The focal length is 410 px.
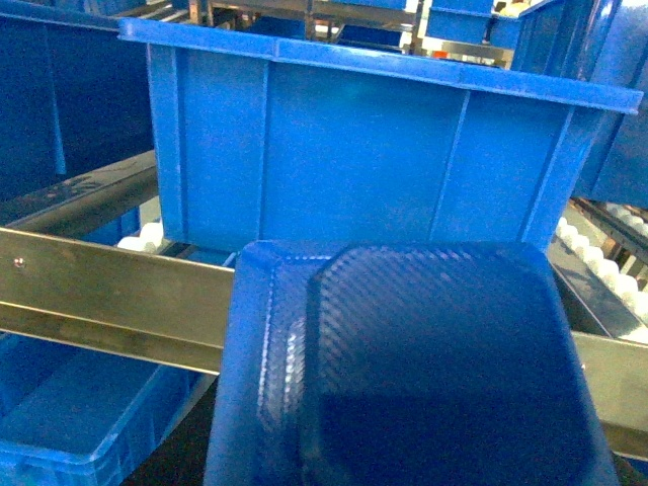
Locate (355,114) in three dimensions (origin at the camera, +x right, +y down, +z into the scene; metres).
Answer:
(0.015, -0.094, 0.277)

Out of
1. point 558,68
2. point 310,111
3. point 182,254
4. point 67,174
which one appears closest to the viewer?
point 310,111

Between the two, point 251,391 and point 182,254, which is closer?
point 251,391

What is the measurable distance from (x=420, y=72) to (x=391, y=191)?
83 millimetres

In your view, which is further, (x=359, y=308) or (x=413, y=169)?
(x=413, y=169)

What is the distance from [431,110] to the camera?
270mm

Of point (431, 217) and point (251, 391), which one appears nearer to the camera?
point (251, 391)

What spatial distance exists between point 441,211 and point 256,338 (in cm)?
25.0

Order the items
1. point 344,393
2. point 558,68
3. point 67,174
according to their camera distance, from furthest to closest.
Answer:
point 558,68 → point 67,174 → point 344,393

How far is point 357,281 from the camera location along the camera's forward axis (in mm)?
76

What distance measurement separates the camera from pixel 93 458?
55.1cm

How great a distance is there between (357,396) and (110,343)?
0.305 metres

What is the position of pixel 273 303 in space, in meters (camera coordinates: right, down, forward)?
(-0.012, 0.010, 0.079)

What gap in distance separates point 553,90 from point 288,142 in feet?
0.568

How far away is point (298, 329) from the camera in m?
0.075

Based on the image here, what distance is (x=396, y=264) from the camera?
0.079 m

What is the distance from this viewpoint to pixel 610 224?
648 mm

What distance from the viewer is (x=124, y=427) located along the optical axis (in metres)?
0.592

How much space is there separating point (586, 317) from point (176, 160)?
32.1 centimetres

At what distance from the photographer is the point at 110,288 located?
0.290 metres

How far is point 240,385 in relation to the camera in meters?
0.071

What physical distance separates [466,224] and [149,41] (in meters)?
0.251

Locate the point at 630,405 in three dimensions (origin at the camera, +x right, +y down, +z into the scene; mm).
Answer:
(190, 98, 263)
